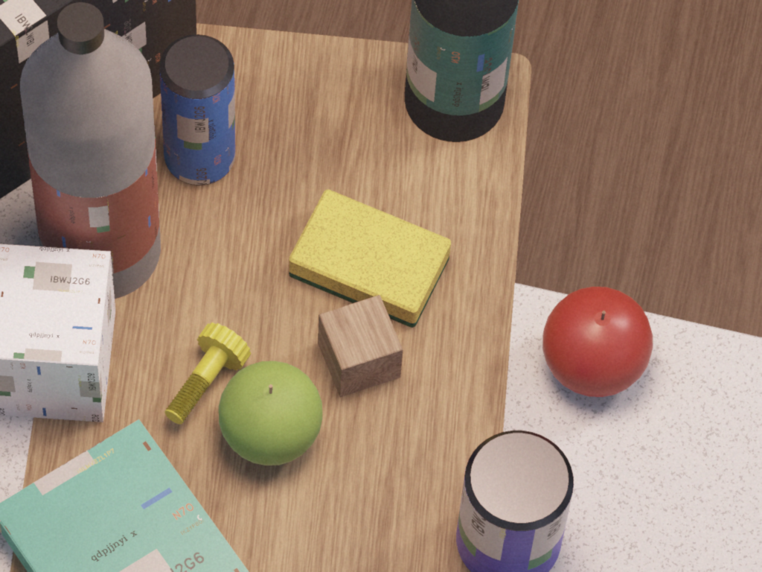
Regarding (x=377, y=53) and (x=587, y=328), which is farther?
(x=377, y=53)

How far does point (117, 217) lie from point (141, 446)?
0.163m

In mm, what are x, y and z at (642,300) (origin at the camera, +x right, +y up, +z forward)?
(254, -14, 3141)

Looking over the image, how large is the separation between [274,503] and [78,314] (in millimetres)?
194

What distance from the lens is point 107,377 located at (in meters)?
2.315

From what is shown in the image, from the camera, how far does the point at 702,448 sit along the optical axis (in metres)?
2.313

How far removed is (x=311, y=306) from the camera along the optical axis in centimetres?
235.4

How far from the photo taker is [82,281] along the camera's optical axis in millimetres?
2252

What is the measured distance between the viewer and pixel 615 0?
3.297 meters

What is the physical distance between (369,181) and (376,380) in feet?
0.553

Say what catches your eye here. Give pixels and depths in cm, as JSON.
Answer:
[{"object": "block", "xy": [359, 345], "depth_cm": 228.9}]

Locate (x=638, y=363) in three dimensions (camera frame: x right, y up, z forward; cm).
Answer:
(18.2, -5.5, 228.5)

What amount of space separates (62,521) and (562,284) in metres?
0.999

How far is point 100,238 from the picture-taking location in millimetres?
2266

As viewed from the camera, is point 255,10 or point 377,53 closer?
point 377,53

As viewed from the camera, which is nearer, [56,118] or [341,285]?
[56,118]

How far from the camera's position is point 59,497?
2253mm

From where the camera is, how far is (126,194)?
2226 mm
